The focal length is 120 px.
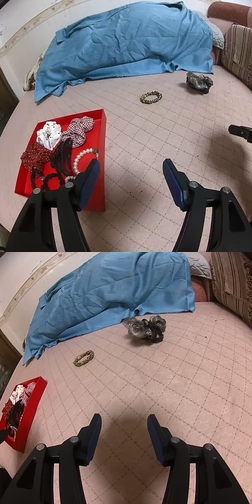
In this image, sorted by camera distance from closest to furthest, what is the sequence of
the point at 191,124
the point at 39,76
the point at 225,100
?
1. the point at 191,124
2. the point at 225,100
3. the point at 39,76

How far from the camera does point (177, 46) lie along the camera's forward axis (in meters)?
0.438

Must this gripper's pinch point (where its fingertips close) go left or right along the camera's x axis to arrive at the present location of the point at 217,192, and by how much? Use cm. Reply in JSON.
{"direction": "right", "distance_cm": 6.1}

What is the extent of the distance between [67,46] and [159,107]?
628 millimetres

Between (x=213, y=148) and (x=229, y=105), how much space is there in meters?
0.211

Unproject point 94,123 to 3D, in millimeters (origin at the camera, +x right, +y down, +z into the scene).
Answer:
(-85, -7, 313)

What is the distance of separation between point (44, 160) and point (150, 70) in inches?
20.12

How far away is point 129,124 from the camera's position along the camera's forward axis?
0.983 ft

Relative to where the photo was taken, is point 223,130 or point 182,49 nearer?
point 223,130

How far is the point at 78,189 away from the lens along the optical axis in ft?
0.231

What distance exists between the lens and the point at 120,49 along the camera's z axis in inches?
17.38

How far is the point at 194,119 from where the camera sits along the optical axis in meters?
0.278

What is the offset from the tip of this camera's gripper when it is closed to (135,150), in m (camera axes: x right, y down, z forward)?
(0.014, 0.013, 0.118)

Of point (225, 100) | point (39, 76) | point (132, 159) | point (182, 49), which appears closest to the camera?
point (132, 159)

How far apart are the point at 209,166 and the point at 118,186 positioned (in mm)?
186

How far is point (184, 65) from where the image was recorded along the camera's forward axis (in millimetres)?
478

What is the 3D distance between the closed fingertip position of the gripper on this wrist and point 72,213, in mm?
90

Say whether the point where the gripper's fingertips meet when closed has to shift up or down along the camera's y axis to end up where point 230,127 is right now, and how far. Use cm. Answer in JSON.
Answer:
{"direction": "up", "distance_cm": 3.9}

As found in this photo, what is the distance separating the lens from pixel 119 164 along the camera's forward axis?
0.762ft

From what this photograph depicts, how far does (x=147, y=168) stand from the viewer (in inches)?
8.47

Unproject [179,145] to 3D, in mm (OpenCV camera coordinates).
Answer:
(115, 41, 238)

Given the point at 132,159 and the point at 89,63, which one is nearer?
the point at 132,159

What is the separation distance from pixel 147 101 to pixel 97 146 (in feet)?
0.619

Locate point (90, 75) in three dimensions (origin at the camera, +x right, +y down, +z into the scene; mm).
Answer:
(-171, -242, 516)

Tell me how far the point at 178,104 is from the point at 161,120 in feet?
0.281

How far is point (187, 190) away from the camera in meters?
0.064

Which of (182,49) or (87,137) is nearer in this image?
(87,137)
